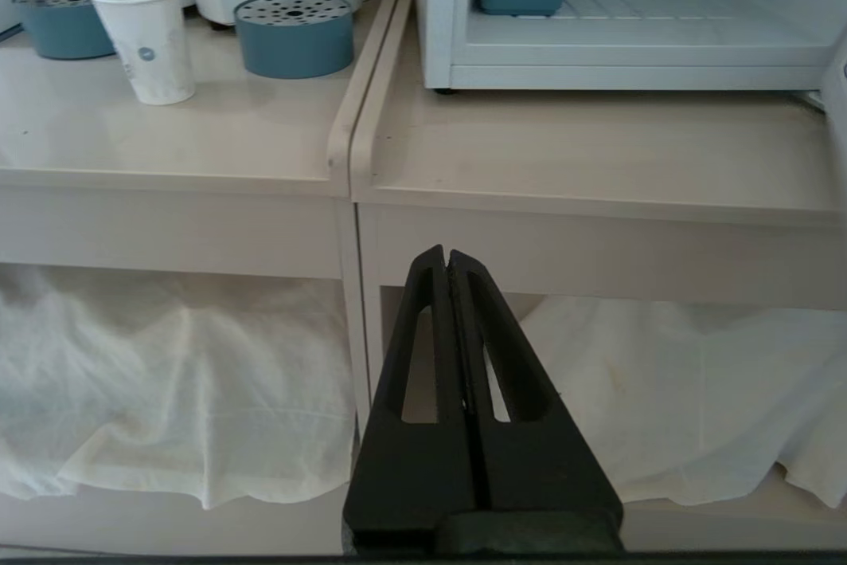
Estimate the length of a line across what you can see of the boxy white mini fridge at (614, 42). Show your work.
Real span ~ 35.0 cm
Opposite edges: (421, 42), (839, 42)
Span in pixels = 839 - 421 = 418 px
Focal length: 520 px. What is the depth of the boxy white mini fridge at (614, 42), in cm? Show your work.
Depth = focal length * real span / span in pixels = 520 * 35.0 / 418 = 43.5 cm
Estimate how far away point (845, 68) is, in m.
0.430
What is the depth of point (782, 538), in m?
0.700
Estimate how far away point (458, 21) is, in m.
0.424
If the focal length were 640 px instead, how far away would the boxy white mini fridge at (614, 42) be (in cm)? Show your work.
Depth = focal length * real span / span in pixels = 640 * 35.0 / 418 = 53.6 cm
